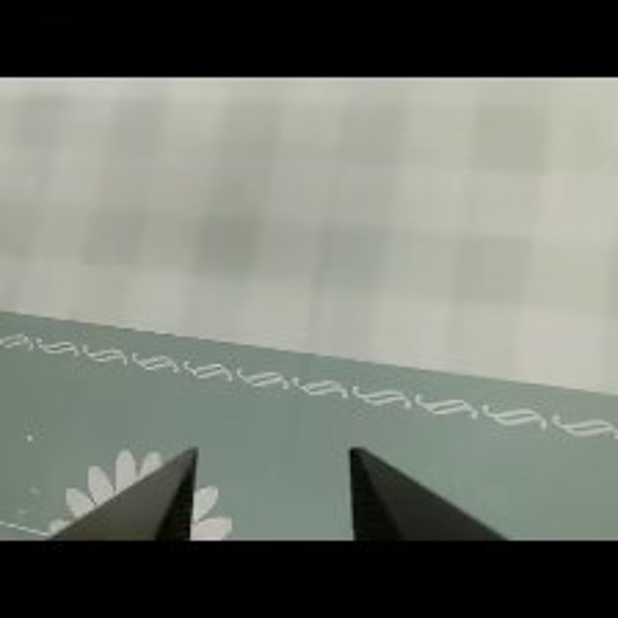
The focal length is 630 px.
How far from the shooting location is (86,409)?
1.292ft

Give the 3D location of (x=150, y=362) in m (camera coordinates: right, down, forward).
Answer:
(-0.073, 0.012, 0.390)

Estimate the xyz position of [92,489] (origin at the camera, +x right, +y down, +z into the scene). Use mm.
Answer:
(-106, 88, 381)

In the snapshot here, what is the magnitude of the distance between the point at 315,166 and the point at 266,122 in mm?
47

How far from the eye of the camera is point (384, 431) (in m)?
0.344

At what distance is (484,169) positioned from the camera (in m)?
0.360

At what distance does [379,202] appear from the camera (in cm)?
37.3

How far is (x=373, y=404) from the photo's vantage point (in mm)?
349

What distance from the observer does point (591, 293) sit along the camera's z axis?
33.1 cm

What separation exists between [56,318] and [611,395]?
32.8 centimetres

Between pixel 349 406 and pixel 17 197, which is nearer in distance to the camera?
pixel 349 406

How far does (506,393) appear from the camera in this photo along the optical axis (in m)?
0.332

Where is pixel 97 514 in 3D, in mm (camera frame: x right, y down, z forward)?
(-38, 38, 142)

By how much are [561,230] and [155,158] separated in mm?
253

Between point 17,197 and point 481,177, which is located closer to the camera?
point 481,177

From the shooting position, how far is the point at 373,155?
380 mm

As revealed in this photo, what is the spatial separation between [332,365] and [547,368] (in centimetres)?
11.3

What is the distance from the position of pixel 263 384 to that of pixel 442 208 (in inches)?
5.69

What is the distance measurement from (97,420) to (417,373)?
0.195 metres

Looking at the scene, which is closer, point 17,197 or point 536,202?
point 536,202

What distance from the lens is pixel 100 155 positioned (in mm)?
432
